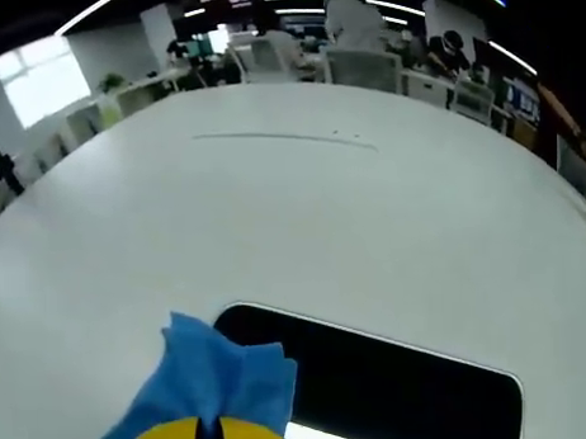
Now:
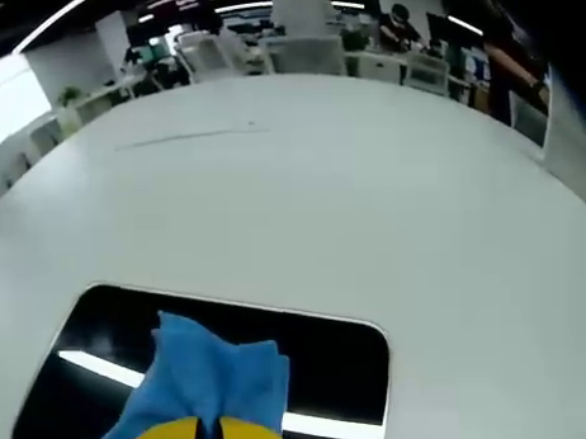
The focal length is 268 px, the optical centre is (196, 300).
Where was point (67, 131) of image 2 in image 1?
[107, 118]
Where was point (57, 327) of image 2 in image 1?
hidden
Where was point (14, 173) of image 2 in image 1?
[48, 153]
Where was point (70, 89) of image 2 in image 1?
[112, 76]
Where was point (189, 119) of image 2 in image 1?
[279, 119]
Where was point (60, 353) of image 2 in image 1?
hidden
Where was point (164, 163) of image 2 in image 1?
[274, 161]
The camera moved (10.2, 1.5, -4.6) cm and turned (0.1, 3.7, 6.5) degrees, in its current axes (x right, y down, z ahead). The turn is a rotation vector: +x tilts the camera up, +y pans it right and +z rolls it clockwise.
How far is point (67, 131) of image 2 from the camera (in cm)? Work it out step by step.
Same point in image 1: (107, 118)
Lens distortion: too large to triangulate
Depth ≈ 294.5 cm
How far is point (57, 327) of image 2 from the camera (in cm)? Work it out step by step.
Same point in image 1: hidden, so can't triangulate
Depth ≈ 20.9 cm
